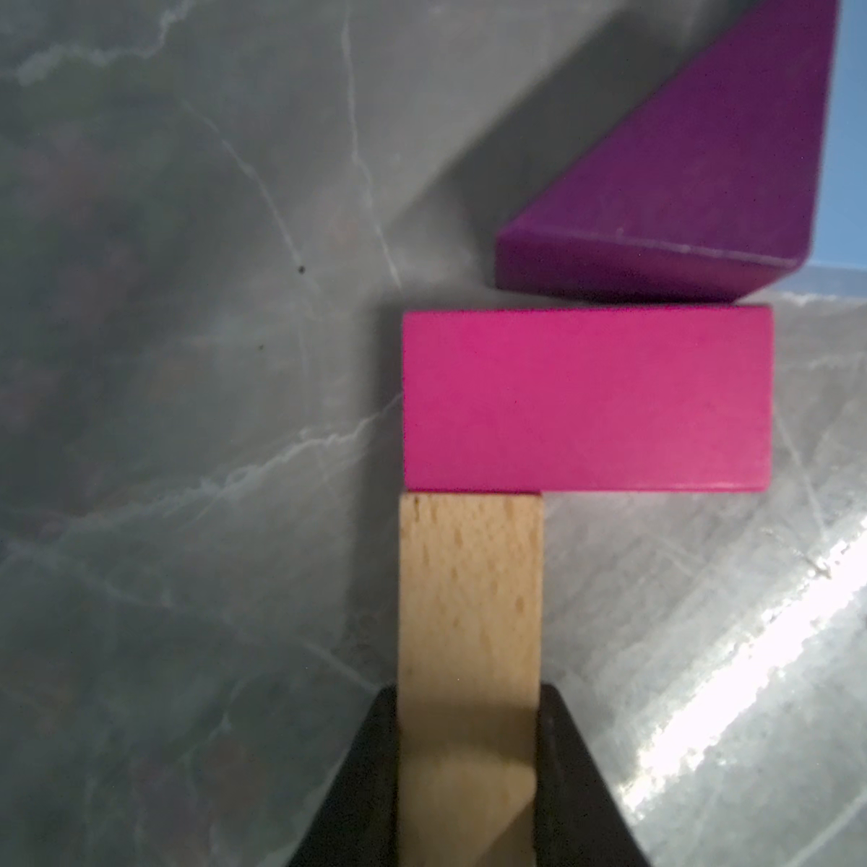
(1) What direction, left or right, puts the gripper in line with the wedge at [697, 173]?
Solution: right
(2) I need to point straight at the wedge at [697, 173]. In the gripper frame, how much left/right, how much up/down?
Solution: 3.1 centimeters right, 8.8 centimeters up
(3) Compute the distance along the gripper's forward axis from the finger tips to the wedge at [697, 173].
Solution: 1.3 centimeters
